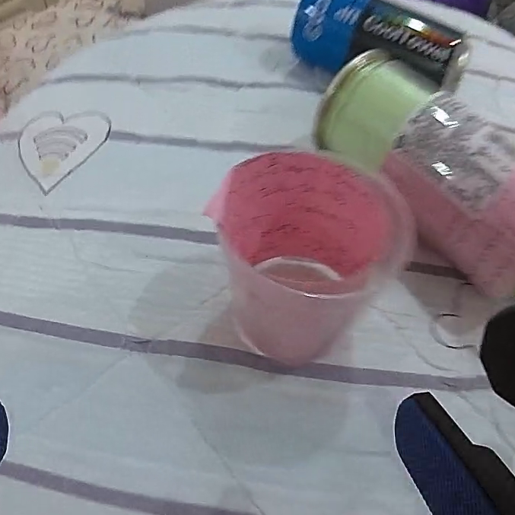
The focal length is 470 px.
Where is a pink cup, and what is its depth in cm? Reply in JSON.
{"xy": [312, 233], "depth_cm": 19.3}
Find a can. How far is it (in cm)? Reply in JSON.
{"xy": [341, 20], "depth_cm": 25.6}
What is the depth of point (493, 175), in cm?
16.7
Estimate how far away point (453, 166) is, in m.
0.177
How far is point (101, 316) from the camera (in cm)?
21.1
